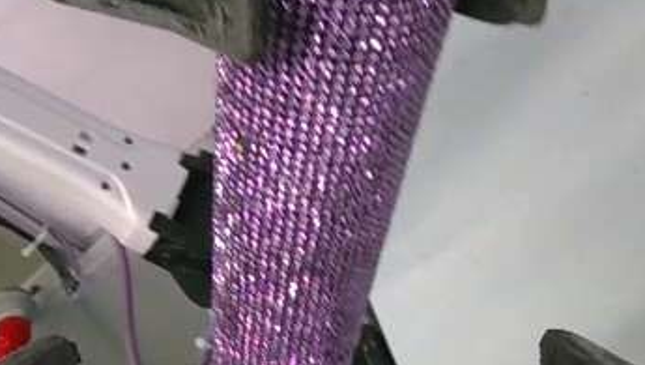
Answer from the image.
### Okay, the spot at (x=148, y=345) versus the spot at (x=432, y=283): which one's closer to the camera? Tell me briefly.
The spot at (x=432, y=283) is closer to the camera.

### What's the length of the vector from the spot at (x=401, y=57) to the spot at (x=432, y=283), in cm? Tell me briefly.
About 43 centimeters apart.

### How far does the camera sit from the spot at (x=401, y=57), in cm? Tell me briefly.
Estimated at 13 centimeters.

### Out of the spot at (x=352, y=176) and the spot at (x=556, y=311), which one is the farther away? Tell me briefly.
The spot at (x=556, y=311) is further away.

